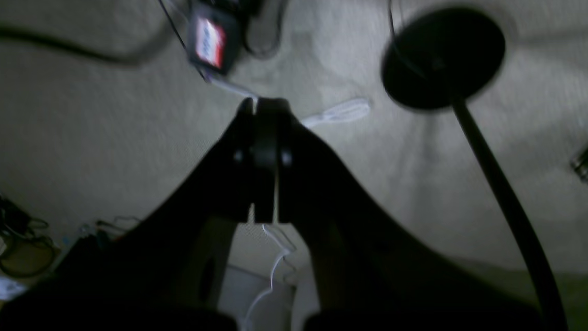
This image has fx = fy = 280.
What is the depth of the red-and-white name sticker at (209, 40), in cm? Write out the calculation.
Actual size ≈ 8.2 cm
Opposite edges: (207, 62), (212, 23)
Apparent size = √((212 - 207)² + (62 - 23)²) = 39 px
Distance from the camera = focal length × actual size / apparent size = 280 × 8.2 / 39 = 58.9 cm
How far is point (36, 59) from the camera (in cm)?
79.9
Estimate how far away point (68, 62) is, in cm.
78.5
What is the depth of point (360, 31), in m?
0.57
